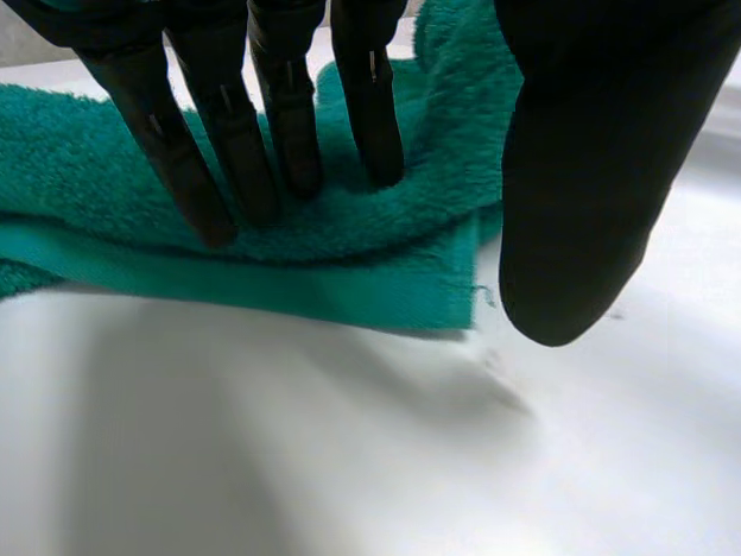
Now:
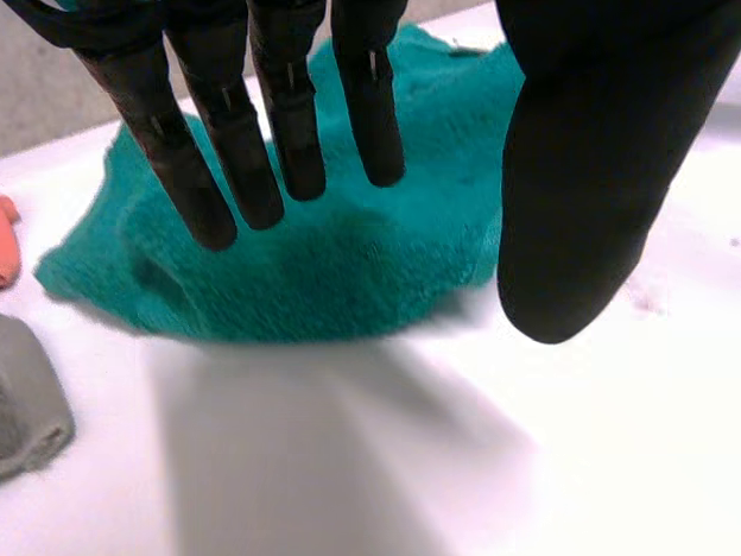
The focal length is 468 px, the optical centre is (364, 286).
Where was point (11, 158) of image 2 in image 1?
out of view
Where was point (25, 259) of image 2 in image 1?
out of view
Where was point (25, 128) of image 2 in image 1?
out of view
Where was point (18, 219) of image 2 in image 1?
out of view
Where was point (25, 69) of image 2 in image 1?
out of view
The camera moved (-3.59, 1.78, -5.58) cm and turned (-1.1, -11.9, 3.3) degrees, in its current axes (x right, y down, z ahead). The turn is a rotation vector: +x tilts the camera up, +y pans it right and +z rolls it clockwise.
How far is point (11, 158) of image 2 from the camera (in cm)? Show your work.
In image 1: out of view, so can't triangulate
Estimated depth ≈ 58.3 cm
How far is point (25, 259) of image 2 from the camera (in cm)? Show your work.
In image 1: out of view, so can't triangulate
Estimated depth ≈ 31.2 cm
